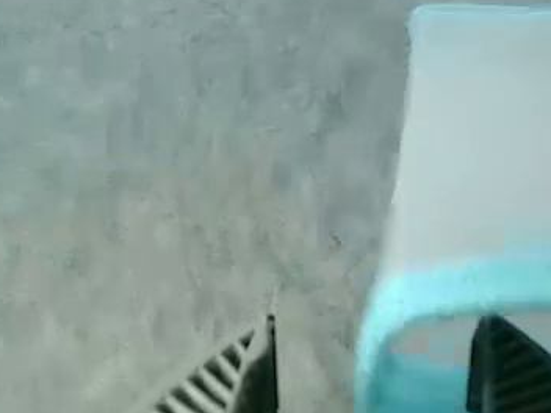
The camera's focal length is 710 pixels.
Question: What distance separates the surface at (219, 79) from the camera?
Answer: Close to 0.286 m.

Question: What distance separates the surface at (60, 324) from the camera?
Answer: Close to 0.246 m.

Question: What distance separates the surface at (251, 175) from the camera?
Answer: Close to 0.257 m.

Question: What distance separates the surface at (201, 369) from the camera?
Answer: Close to 0.111 m.

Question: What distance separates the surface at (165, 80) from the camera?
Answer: Close to 0.294 m.

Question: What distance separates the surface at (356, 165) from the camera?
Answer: Close to 0.247 m.

